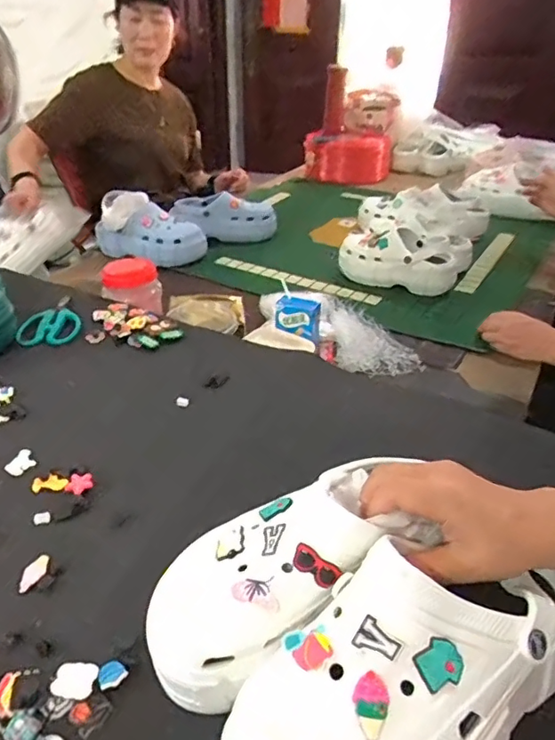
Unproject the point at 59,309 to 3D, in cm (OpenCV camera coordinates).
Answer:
(-32.8, -9.2, 83.4)

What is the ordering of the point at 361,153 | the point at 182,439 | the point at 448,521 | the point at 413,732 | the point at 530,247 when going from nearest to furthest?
the point at 413,732
the point at 448,521
the point at 182,439
the point at 530,247
the point at 361,153

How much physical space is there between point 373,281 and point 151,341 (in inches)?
23.54

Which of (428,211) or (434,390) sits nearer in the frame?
(434,390)

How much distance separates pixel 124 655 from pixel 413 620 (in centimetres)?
20.6

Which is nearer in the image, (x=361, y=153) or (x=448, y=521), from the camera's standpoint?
(x=448, y=521)

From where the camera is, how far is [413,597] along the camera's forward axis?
1.013ft

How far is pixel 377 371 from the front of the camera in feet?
2.99

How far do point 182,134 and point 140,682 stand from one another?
1.80m

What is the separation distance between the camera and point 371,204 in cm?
144.2

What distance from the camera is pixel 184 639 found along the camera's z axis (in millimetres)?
335

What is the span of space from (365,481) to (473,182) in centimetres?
148.3

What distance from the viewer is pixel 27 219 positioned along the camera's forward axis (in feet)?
4.43

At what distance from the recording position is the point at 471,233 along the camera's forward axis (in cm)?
143.6

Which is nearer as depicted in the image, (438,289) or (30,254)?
(438,289)

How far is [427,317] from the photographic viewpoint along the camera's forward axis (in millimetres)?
1155

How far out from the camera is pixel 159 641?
344mm

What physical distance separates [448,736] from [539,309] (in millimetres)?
1077

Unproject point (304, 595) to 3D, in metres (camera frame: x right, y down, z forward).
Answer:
(0.016, 0.137, 0.337)

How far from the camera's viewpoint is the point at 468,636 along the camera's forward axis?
30.8cm

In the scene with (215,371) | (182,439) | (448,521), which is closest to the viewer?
(448,521)

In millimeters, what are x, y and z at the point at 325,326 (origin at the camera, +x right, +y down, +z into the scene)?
(84, -76, 973)

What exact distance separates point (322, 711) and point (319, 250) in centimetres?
118.1
